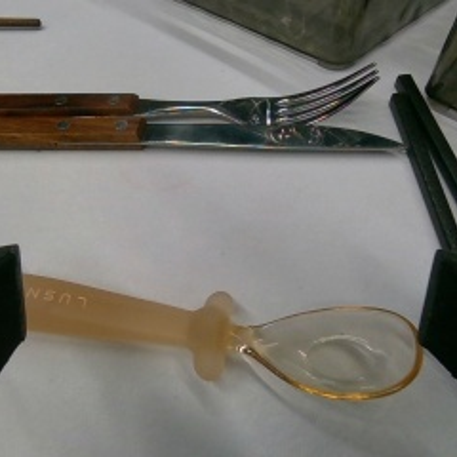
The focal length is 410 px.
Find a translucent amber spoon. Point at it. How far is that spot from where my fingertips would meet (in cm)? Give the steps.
Where the fingertips would meet: at (211, 260), depth ≈ 11.2 cm
Translucent amber spoon: at (343, 351), depth ≈ 12.1 cm
Forward = object depth − fingertip depth = 12.1 − 11.2 = 0.9 cm
Right of the fingertips ≈ 4.0 cm
Down from the fingertips ≈ 2.7 cm
Total distance = √(forward² + right² + down²) = √(0.9² + 4.0² + 2.7²) = 4.9 cm
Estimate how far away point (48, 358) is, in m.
0.131
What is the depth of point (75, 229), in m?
0.162
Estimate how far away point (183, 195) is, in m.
0.165
